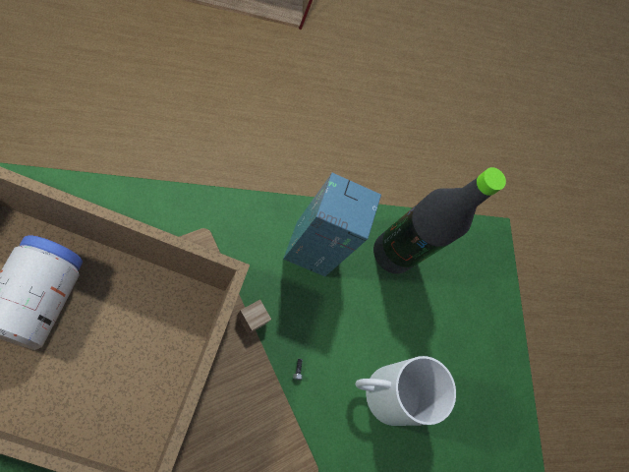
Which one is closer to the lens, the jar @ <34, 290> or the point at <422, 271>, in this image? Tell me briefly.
The jar @ <34, 290> is closer to the camera.
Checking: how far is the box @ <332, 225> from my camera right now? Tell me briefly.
Depth: 715 millimeters.
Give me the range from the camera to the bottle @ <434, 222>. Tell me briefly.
750 millimeters, roughly.
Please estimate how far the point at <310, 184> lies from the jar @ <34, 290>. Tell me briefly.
roughly 1341 millimeters
